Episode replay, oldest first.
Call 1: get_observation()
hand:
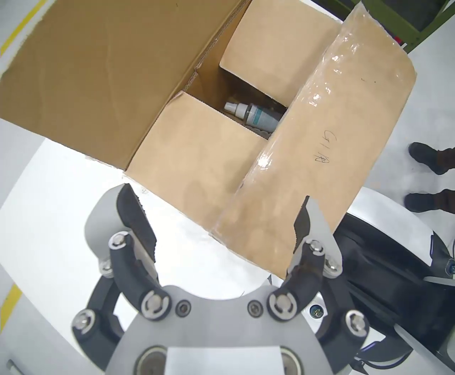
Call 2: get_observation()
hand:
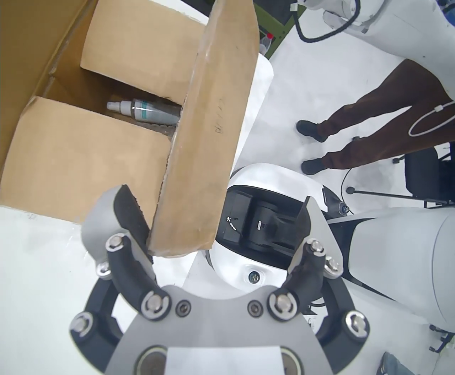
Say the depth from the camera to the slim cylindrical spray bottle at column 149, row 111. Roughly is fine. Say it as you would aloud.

thirteen inches

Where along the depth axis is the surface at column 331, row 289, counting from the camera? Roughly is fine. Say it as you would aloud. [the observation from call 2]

three inches

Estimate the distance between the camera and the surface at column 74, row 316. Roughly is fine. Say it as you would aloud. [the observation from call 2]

eleven inches

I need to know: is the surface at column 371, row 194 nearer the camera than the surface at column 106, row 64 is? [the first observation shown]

no

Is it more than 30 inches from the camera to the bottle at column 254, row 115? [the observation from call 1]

no

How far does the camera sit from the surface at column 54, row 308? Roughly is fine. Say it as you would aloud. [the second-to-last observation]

fourteen inches

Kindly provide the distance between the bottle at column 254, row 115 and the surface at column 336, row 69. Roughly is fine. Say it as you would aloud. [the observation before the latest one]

six inches

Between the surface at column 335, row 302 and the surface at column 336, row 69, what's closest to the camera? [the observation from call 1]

the surface at column 335, row 302

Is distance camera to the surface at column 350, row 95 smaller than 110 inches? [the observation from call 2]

yes

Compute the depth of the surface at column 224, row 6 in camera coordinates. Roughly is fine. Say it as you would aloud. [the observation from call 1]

eight inches

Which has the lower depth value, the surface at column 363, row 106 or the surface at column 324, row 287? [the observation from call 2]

the surface at column 324, row 287

